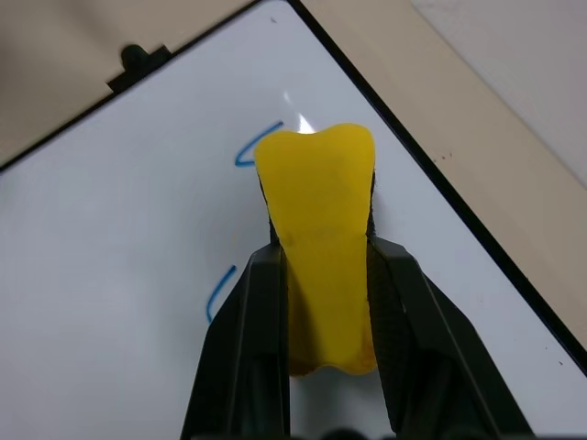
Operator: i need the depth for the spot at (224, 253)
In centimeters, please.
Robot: 15.6 centimeters
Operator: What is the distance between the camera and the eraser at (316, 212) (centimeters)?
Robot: 9.9 centimeters
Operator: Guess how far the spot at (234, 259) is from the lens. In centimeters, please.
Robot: 15.4 centimeters
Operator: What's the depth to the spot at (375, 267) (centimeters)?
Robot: 8.8 centimeters
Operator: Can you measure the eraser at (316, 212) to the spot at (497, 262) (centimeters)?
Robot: 8.7 centimeters
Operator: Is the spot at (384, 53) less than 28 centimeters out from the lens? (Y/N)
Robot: Y
